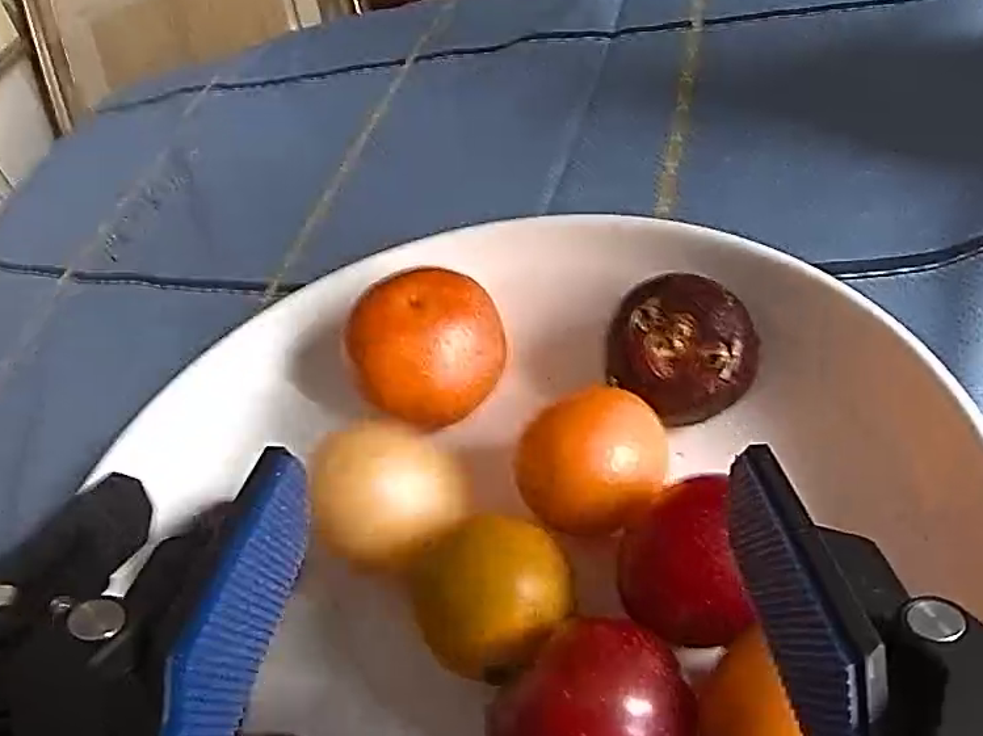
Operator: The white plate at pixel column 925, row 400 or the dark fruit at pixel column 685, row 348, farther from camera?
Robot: the dark fruit
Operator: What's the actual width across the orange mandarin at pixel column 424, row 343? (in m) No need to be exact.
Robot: 0.04 metres
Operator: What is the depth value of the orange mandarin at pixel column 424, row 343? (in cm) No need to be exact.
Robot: 21 centimetres
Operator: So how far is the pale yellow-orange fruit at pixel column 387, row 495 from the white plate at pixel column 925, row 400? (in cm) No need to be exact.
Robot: 13 centimetres
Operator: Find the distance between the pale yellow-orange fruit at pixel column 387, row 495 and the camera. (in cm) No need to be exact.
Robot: 18 centimetres
